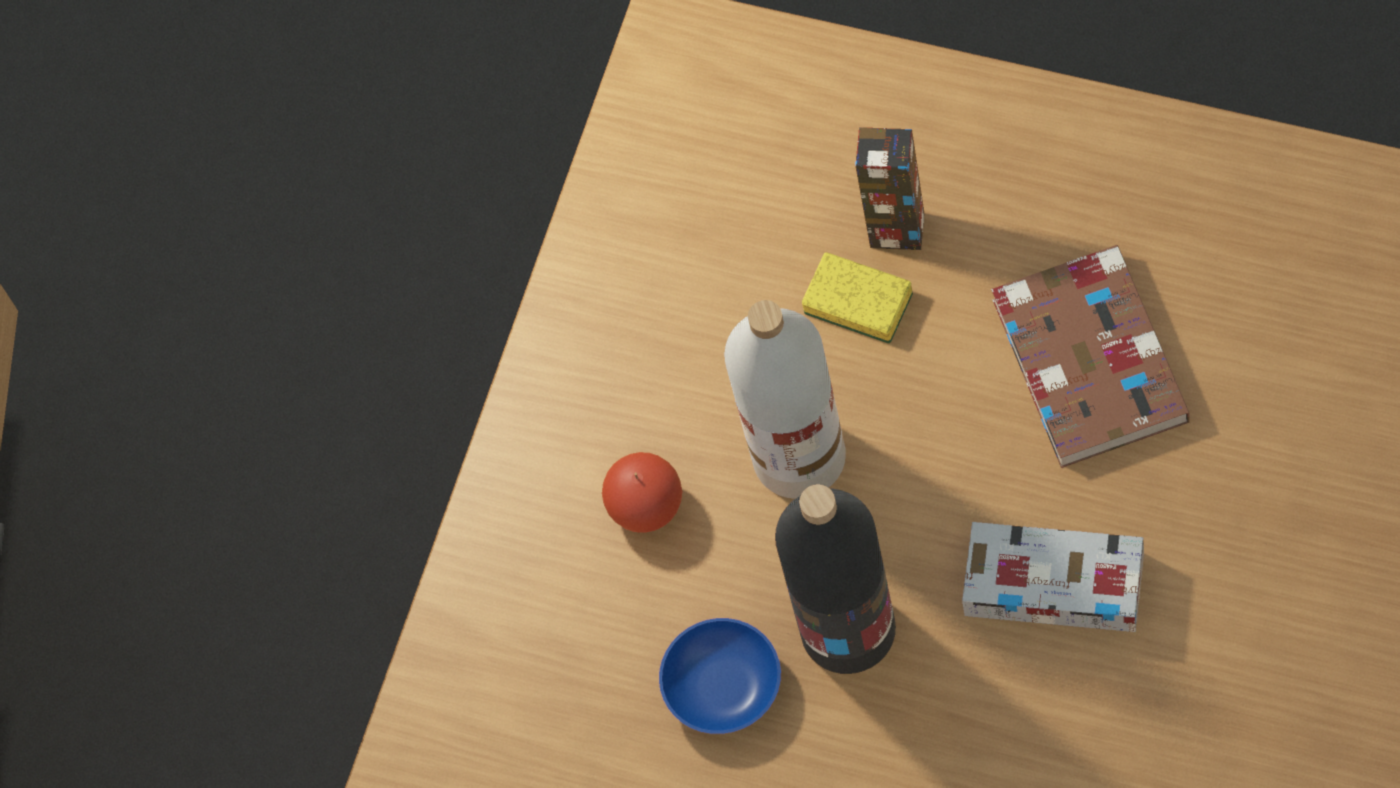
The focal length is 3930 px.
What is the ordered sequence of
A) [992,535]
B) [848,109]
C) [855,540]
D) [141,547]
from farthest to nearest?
[141,547], [848,109], [992,535], [855,540]

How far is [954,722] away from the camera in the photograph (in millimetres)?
3562

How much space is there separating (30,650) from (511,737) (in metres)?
1.03

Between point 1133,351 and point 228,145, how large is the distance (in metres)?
1.44

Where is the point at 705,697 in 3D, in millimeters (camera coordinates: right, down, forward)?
(5, 278, 3596)

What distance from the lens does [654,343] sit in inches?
147.70

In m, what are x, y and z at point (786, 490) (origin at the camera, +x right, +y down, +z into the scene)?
(0.080, 0.090, 3.654)

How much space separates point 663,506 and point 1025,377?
366mm

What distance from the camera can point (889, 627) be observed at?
3.56 m

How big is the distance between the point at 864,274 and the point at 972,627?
364 mm

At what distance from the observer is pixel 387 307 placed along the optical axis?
4581 millimetres

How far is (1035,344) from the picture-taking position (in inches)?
144.77

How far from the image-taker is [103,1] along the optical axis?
15.736 feet

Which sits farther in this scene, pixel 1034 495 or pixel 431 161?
pixel 431 161

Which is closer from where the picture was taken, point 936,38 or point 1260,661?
point 1260,661

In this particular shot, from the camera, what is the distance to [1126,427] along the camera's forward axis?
11.918ft

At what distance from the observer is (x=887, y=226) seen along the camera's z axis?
12.196 ft
